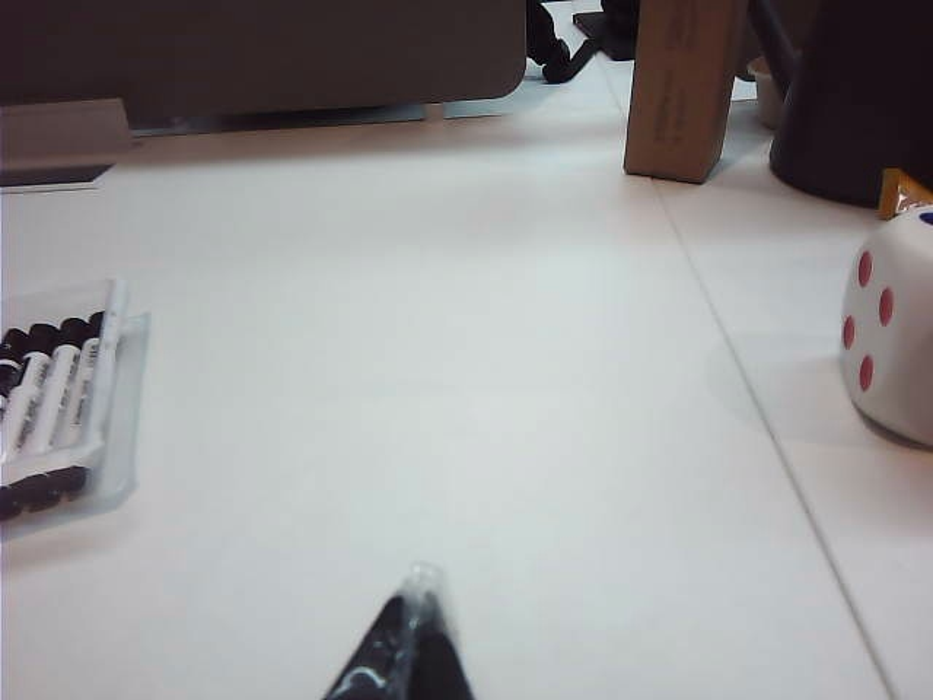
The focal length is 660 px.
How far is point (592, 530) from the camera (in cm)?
26.7
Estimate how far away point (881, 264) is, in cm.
29.4
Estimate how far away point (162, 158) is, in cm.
69.8
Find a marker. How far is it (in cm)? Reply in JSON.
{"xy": [73, 331], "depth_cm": 38.7}
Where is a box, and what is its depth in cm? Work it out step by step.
Position in the image: (688, 37)
Opposite edges: (634, 82), (731, 92)
Size in pixels = sqrt((731 - 634)^2 + (92 - 82)^2) = 98 px
Real size: about 7.5 cm
Distance from the camera = focal length * real size / size in pixels = 660 * 7.5 / 98 = 50.5 cm
